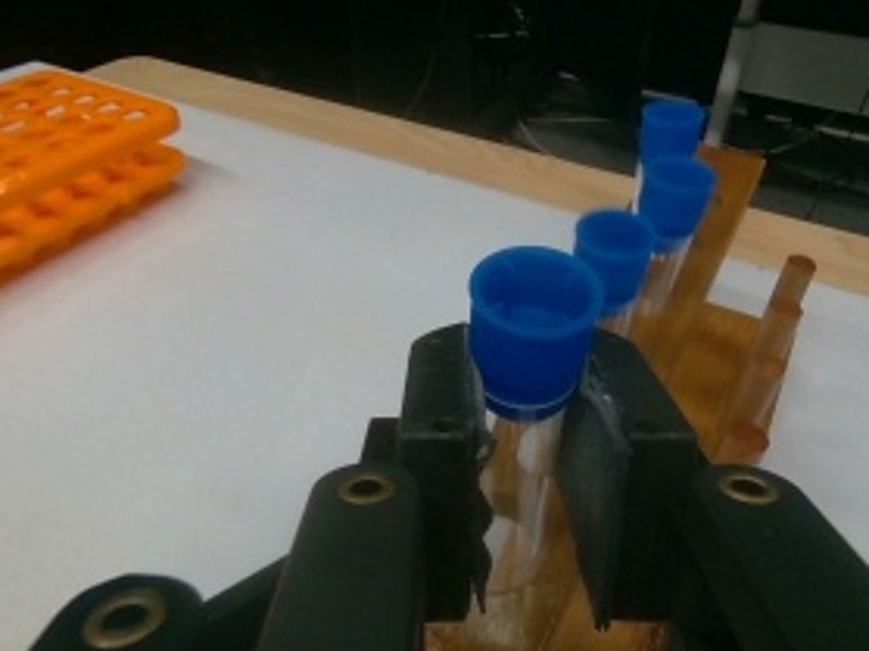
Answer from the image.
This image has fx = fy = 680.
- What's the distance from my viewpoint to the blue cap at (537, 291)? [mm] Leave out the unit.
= 88
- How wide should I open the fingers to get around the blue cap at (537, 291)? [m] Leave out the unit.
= 0.014
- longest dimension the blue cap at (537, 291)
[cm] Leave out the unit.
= 2.2
